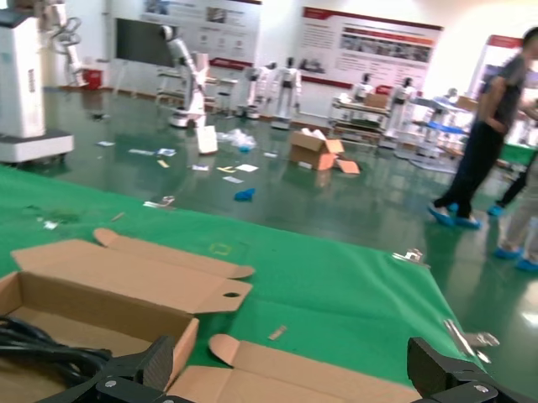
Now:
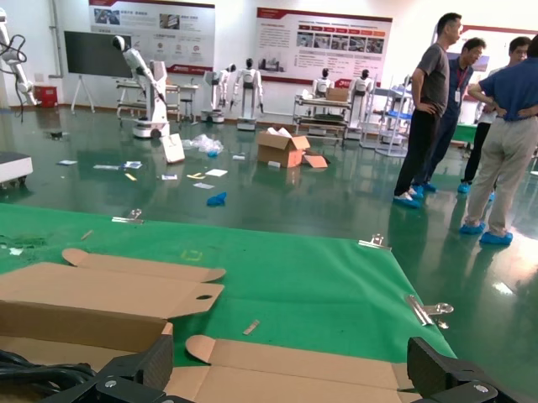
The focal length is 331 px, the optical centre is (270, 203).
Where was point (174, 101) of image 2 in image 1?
[212, 93]
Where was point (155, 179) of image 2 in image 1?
[186, 168]
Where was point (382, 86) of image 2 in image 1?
[423, 96]
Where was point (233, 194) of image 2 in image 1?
[261, 191]
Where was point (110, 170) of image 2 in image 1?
[144, 155]
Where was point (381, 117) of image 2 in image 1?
[419, 127]
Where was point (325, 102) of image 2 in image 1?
[363, 107]
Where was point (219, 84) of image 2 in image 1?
[258, 80]
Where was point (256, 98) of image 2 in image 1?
[293, 98]
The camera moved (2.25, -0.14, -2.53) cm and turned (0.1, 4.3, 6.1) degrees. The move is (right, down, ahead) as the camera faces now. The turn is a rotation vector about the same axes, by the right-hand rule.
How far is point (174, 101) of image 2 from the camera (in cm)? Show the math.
Match in image 1: (212, 93)
Lens distortion: small
With the camera's turn undone = (212, 93) rotated by (-0.1, -4.3, -6.1) degrees = (174, 100)
Shift in y = 100 - 101 = -1 px, too small to triangulate
Estimated depth ≈ 630.1 cm
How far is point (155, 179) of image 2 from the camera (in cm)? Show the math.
Match in image 1: (186, 168)
Lens distortion: small
With the camera's turn undone = (186, 168) rotated by (-0.1, -4.3, -6.1) degrees = (156, 178)
Shift in x = 156 - 155 = 1 px, too small to triangulate
Estimated depth ≈ 348.4 cm
